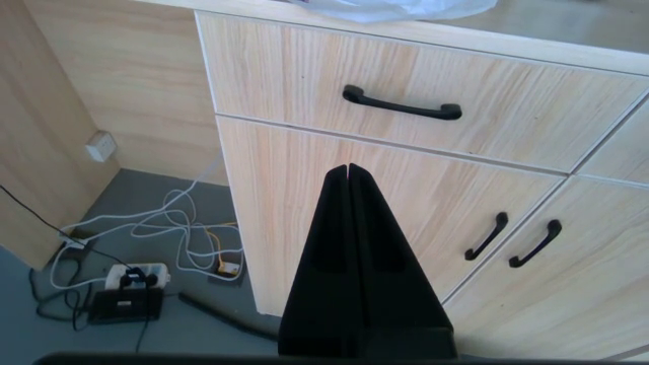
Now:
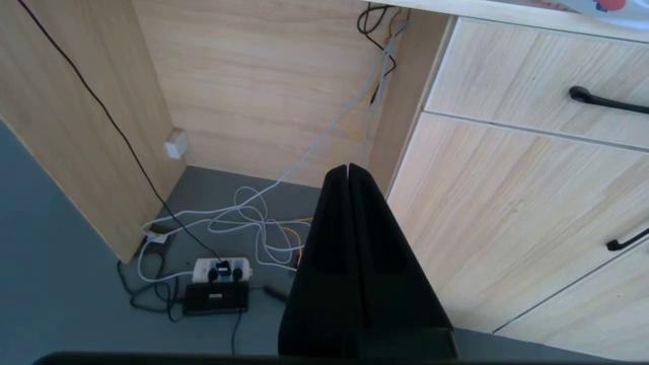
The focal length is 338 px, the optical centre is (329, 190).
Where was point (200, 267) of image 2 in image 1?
[114, 273]
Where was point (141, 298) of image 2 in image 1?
[48, 307]
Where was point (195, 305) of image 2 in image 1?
[101, 313]
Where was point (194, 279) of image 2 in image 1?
[106, 286]
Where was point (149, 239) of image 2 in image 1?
[67, 245]
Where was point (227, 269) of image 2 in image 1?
[139, 275]
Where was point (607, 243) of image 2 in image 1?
[465, 252]
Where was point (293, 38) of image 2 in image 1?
[190, 37]
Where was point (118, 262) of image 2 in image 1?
[30, 269]
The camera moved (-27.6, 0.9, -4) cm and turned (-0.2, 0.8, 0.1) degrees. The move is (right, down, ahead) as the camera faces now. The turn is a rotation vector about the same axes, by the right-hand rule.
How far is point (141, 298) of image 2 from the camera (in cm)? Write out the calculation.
In image 1: (48, 307)
Lens distortion: small
Corrected for the turn = (48, 307) rotated by (0.2, -0.8, -0.1) degrees = (40, 308)
Disparity in x = 40 - 141 = -101 px
Pixels from centre = 40 - 329 = -289 px
Depth = (focal length * move right - pixels from centre * move ahead) / disparity = (338 * (-27.6) - (-289) * (-4)) / (-101) = (-9328.8 - 1156) / (-101) = -10484.8 / (-101) = 103.8 cm
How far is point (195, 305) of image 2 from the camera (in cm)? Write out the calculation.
In image 1: (101, 313)
Lens distortion: small
Corrected for the turn = (101, 313) rotated by (0.2, -0.8, -0.1) degrees = (95, 313)
Disparity in x = 95 - 195 = -100 px
Pixels from centre = 95 - 329 = -234 px
Depth = (focal length * move right - pixels from centre * move ahead) / disparity = (338 * (-27.6) - (-234) * (-4)) / (-100) = (-9328.8 - 936) / (-100) = -10264.8 / (-100) = 102.6 cm
